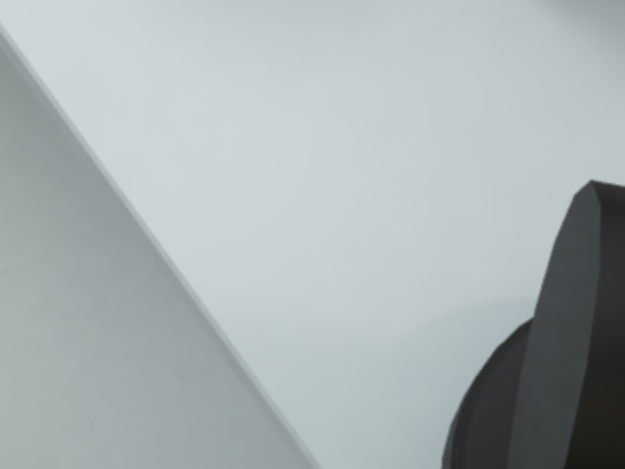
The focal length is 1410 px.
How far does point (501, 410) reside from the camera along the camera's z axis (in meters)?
0.475

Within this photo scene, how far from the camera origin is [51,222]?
1.174 metres

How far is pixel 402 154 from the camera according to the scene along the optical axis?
54.3 cm

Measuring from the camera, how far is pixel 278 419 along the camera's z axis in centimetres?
51.0

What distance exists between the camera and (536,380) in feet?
1.303

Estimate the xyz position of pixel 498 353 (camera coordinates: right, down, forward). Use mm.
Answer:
(64, 41, 484)

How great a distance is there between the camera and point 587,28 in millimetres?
565

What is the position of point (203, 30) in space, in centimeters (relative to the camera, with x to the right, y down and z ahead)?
(-4.3, -8.1, 55.8)

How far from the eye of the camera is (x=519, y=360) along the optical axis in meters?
0.481

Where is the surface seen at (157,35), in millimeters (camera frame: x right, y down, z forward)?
(-61, -78, 557)

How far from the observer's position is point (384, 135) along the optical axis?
54.6 cm

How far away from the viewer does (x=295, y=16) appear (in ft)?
1.844
